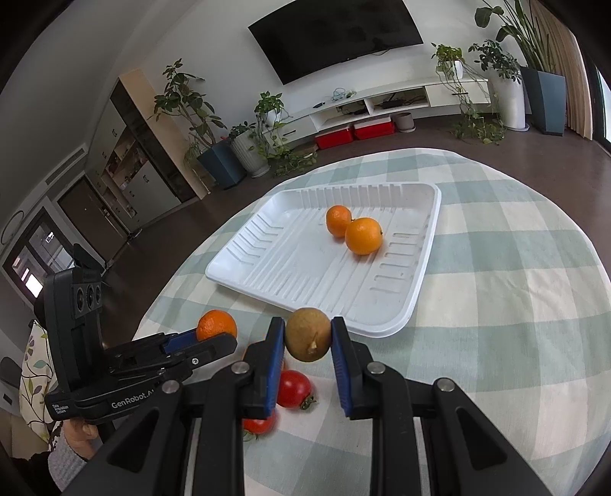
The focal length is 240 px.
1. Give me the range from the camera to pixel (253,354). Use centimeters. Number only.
9.0
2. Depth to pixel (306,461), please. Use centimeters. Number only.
12.8
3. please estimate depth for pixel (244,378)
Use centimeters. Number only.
7.4
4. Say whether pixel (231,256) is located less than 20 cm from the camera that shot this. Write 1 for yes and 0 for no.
0
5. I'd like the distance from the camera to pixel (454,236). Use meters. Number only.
0.207
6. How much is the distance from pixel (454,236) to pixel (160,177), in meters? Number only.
3.730
